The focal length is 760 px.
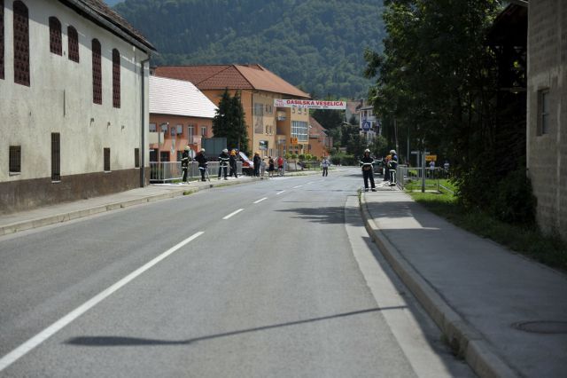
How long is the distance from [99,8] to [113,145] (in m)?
5.28

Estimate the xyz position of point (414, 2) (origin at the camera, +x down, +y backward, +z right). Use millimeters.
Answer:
(-6201, -25438, 4345)

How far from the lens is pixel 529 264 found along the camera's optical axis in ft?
36.1

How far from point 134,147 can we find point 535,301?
27.1 meters

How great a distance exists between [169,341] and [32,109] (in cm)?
1611

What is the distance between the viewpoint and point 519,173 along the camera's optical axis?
1655 centimetres

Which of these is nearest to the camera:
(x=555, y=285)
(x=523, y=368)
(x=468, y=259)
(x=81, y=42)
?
(x=523, y=368)

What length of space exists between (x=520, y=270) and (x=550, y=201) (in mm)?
4409

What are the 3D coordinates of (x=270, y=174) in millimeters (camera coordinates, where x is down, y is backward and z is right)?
(-1268, -66375, -1115)

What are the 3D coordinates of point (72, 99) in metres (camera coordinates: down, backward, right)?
(-2.89, -24.86, -6.87)

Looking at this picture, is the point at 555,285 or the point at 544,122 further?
the point at 544,122

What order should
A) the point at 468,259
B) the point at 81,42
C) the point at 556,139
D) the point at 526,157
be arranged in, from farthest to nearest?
the point at 81,42
the point at 526,157
the point at 556,139
the point at 468,259

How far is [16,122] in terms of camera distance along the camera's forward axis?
794 inches

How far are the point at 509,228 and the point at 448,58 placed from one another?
24.8ft

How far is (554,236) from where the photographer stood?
534 inches

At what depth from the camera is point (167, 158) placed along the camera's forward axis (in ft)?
242

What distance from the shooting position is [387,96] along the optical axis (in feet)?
83.8

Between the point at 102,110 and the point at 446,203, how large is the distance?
13099mm

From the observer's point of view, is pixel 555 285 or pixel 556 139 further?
pixel 556 139

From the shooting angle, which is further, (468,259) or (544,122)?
(544,122)

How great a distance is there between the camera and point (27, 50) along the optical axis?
21.3 m

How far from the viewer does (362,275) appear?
10922mm

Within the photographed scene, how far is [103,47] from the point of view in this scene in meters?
29.0
